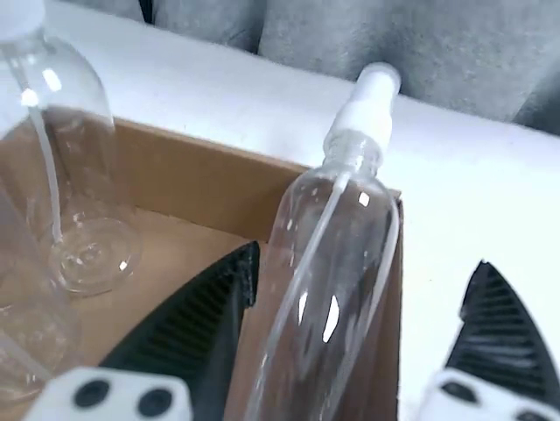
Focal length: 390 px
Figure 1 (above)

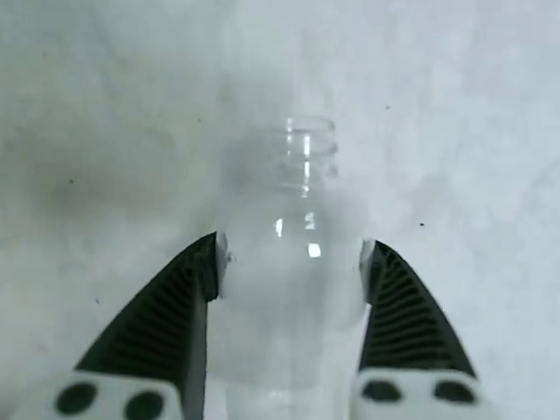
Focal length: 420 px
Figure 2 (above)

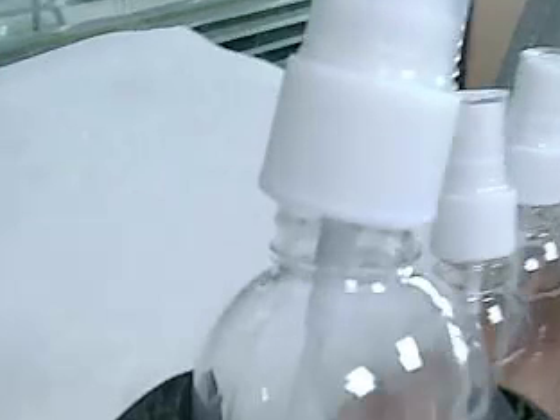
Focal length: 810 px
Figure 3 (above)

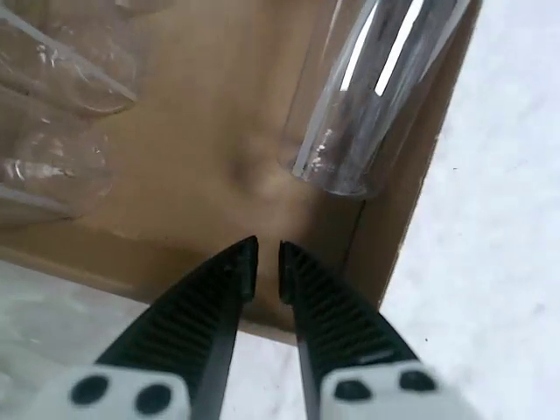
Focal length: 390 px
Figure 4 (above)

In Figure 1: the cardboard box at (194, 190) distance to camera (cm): 19.7
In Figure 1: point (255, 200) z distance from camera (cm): 19.3
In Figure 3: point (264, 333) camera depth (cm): 11.4
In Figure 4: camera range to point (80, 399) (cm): 7.0
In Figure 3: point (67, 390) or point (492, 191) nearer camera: point (492, 191)
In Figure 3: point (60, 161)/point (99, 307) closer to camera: point (99, 307)
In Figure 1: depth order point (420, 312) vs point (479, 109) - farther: point (479, 109)
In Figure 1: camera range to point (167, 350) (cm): 8.7
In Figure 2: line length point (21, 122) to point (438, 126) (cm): 12.2
